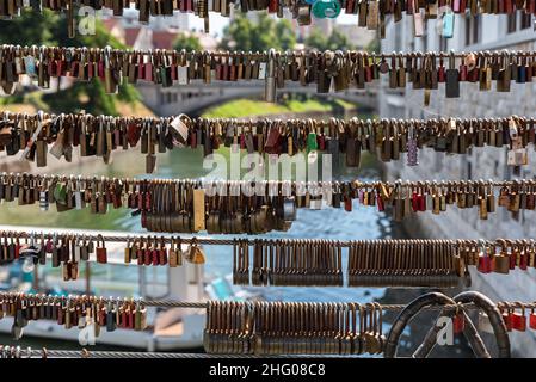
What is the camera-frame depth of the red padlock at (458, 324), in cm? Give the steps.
Opposite edges: (457, 312), (459, 333)
Real span across the line of sight ≈ 11.6 cm
Span in pixels = √((459 - 457)² + (333 - 312)²) = 21 px
Focal length ≈ 690 px
Distance = focal length × real span / span in pixels = 690 × 11.6 / 21 = 381.1 cm
